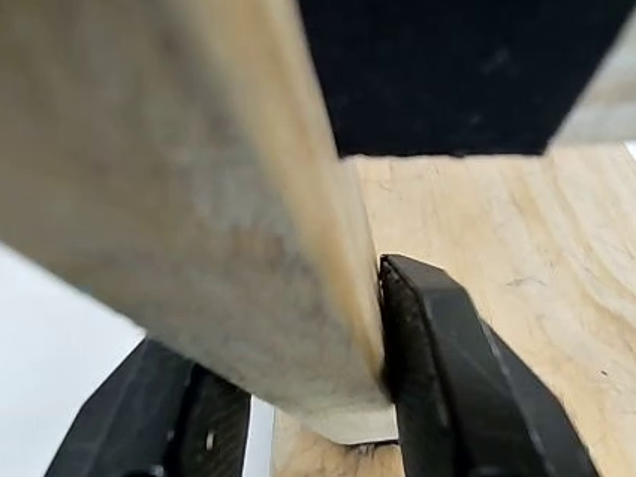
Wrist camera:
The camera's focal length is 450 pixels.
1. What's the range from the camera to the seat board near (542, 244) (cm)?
About 17.8 centimetres from the camera.
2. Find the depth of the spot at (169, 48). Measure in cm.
Around 3.1 centimetres.
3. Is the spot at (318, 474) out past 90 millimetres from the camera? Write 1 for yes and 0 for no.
1
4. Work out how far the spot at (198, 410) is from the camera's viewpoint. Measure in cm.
Roughly 6.1 centimetres from the viewpoint.
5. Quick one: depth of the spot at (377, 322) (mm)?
It's about 70 millimetres away.
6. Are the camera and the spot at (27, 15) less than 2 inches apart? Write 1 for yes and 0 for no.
1
